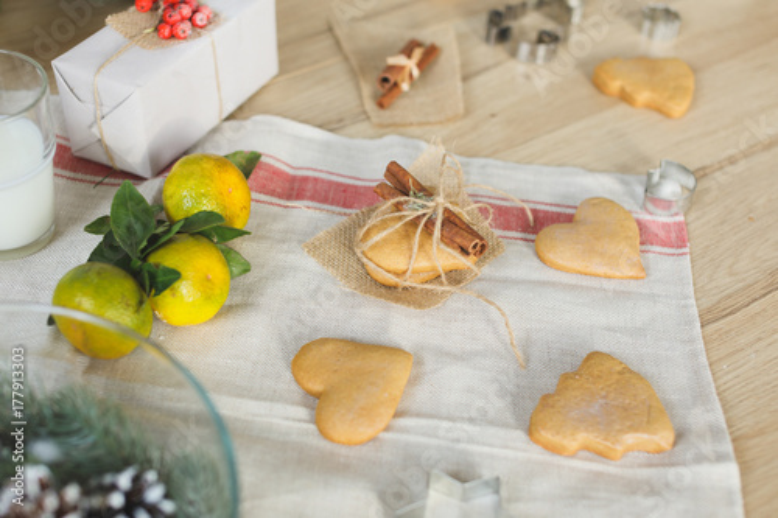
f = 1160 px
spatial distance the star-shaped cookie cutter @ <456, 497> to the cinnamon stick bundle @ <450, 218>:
17 cm.
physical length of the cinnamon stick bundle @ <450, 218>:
7 cm.
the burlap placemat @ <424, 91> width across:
12 cm.
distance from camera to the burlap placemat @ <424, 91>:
83 cm.
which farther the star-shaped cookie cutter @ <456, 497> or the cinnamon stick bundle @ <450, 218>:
The cinnamon stick bundle.
